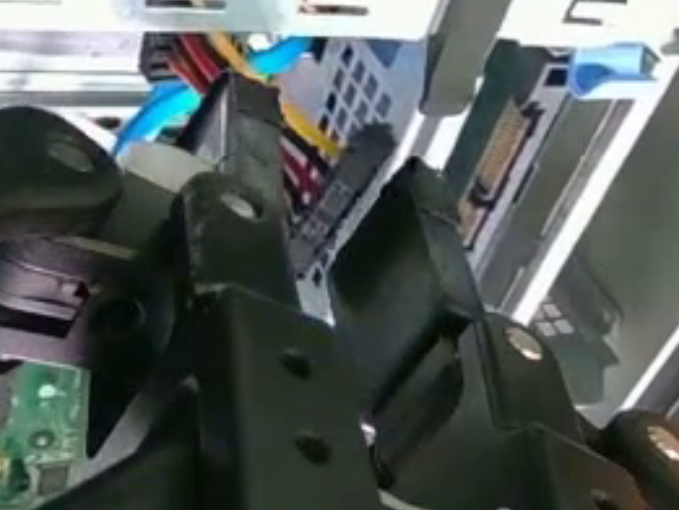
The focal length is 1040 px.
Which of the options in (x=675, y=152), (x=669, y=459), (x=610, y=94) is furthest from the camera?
(x=675, y=152)

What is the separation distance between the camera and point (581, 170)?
223 millimetres

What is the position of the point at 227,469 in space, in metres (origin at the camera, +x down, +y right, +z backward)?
(0.016, -0.008, -0.077)

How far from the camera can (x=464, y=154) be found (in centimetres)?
21.5

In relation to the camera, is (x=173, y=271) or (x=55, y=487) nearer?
(x=173, y=271)

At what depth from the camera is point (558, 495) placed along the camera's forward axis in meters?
0.094

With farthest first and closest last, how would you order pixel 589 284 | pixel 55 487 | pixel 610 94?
pixel 55 487 → pixel 589 284 → pixel 610 94

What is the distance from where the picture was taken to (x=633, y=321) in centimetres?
30.3

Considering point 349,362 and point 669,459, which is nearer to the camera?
point 349,362

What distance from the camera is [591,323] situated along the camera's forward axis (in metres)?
0.312

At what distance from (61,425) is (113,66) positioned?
0.171m

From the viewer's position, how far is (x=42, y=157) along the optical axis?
0.104 m

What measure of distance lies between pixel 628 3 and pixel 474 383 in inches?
3.20

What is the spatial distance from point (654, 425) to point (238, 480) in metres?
0.067

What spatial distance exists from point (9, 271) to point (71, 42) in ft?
0.789

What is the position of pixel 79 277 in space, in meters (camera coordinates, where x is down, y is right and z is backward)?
(0.002, -0.027, -0.105)

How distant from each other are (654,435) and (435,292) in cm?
3.0

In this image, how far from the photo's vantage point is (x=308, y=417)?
0.275 feet

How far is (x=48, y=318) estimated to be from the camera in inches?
4.16

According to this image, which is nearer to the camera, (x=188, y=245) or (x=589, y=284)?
(x=188, y=245)

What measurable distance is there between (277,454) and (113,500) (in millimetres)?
13

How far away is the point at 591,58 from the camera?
0.191 meters

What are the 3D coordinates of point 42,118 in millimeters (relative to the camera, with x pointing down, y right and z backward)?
(-15, -32, -109)
